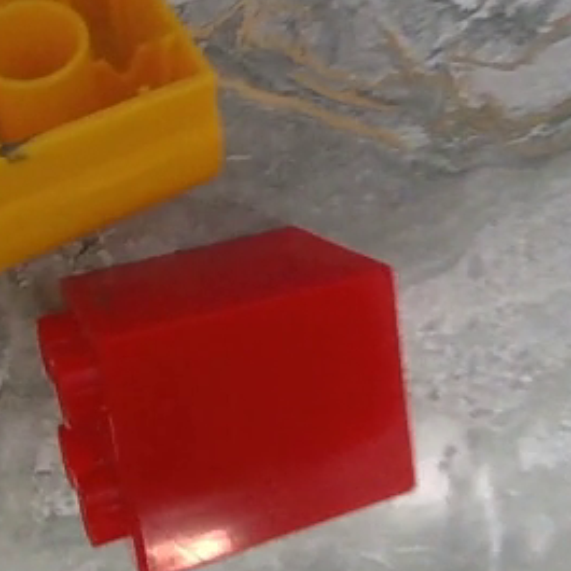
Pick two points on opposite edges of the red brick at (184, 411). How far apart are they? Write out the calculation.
True size ≈ 4.6 cm
Edges: (60, 440), (404, 361)
Apparent size = √((404 − 60)² + (440 − 361)²) = 353 px
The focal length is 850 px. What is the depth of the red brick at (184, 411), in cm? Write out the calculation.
Depth = focal length × true size ÷ apparent size = 850 × 4.6 ÷ 353 = 11.1 cm
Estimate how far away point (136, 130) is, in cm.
9.0
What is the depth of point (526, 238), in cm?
15.3
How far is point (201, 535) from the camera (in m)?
0.102
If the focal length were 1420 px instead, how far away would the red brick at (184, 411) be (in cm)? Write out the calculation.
Depth = focal length × true size ÷ apparent size = 1420 × 4.6 ÷ 353 = 18.5 cm
